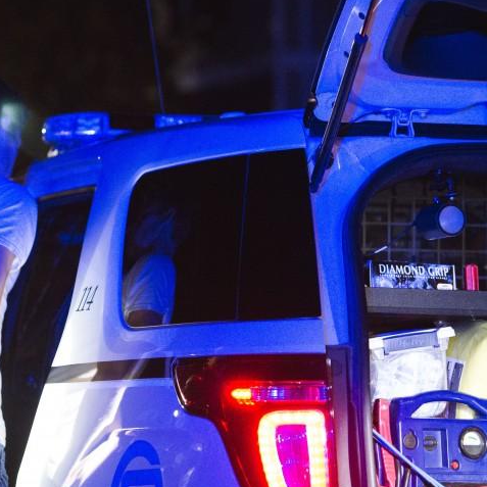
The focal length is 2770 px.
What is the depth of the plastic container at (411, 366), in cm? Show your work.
Endpoints: (417, 329), (417, 417)
Actual span ≈ 26.8 cm
Span in pixels = 417 − 329 = 88 px
Distance = focal length × actual span / span in pixels = 2770 × 26.8 / 88 = 843.6 cm
